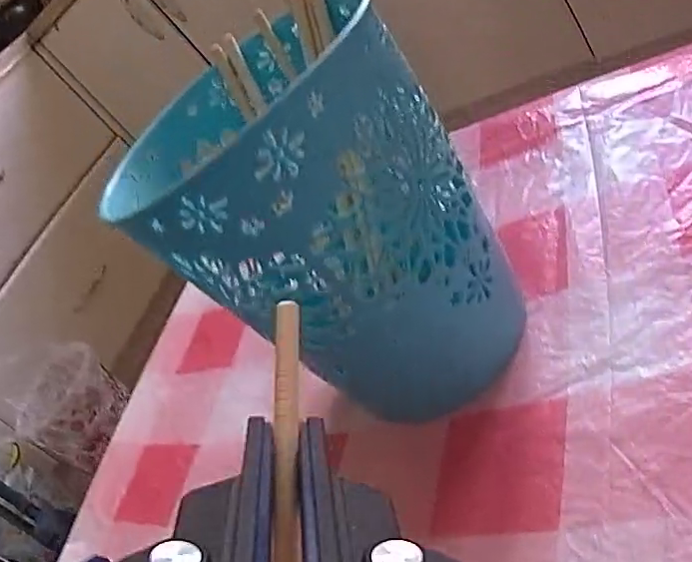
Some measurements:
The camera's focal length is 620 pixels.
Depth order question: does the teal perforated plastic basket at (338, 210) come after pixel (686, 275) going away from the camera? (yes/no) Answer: No.
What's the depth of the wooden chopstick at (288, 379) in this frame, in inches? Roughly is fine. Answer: Around 6 inches.
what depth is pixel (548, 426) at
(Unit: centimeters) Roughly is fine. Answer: Around 23 centimeters.
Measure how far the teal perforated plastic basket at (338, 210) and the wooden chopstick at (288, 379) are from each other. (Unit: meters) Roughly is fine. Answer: Around 0.07 meters.
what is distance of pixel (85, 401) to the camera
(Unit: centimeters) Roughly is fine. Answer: Around 99 centimeters.
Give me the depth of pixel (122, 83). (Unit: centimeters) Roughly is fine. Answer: Around 138 centimeters.
